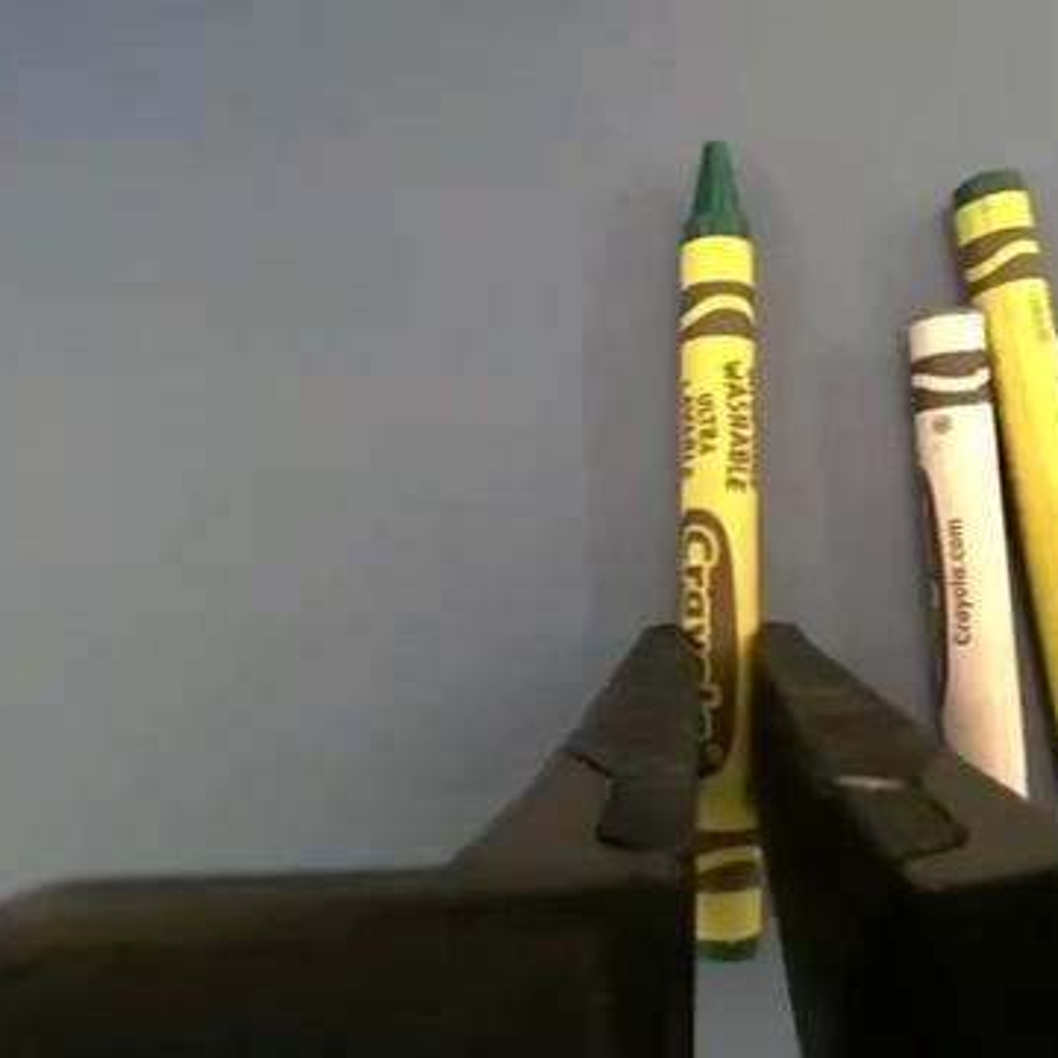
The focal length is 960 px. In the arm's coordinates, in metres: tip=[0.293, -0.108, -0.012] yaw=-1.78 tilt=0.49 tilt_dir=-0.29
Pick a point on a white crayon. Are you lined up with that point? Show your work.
White crayon: at (962, 559)
Going straight down, the gripper lands at: (718, 690)
Offset right in the image ≈ 0.026 m
Offset up in the image ≈ 0.015 m
Image right, in the arm's axes = (cos(yaw), sin(yaw)) = (cos(-1.78), sin(-1.78)) = (-0.208, -0.978)
Image up, in the arm's axes = (-sin(yaw), cos(yaw)) = (0.978, -0.208)
Move = offset right × image right + offset up × image up = 0.026 × (-0.208, -0.978) + 0.015 × (0.978, -0.208) = (0.009, -0.029) m
Goal = tip + move = (0.293, -0.108) + (0.009, -0.029) = (0.302, -0.137) m
Distance to move = √(0.009² + (-0.029)²) = 0.030 m
Lined up (within 0.02 m)? 0.030 ≥ 0.02, so no
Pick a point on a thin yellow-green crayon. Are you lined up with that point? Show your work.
Thin yellow-green crayon: at (712, 468)
Going straight down, the gripper lands at: (718, 690)
Offset right in the image ≈ -0.002 m
Offset up in the image ≈ 0.024 m
Image right, in the arm's axes = (cos(yaw), sin(yaw)) = (cos(-1.78), sin(-1.78)) = (-0.208, -0.978)
Image up, in the arm's axes = (-sin(yaw), cos(yaw)) = (0.978, -0.208)
Move = offset right × image right + offset up × image up = -0.002 × (-0.208, -0.978) + 0.024 × (0.978, -0.208) = (0.024, -0.003) m
Goal = tip + move = (0.293, -0.108) + (0.024, -0.003) = (0.317, -0.111) m
Distance to move = √(0.024² + (-0.003)²) = 0.024 m
Lined up (within 0.02 m)? 0.024 ≥ 0.02, so no
